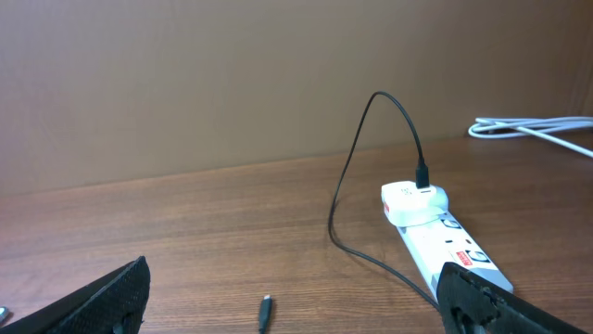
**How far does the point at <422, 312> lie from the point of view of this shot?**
27.5 cm

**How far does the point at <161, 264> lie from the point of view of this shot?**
39.7 cm

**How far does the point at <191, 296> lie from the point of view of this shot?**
33.8 cm

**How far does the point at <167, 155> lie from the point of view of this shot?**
64.5 cm

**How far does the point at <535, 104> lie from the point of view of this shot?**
57.2 cm

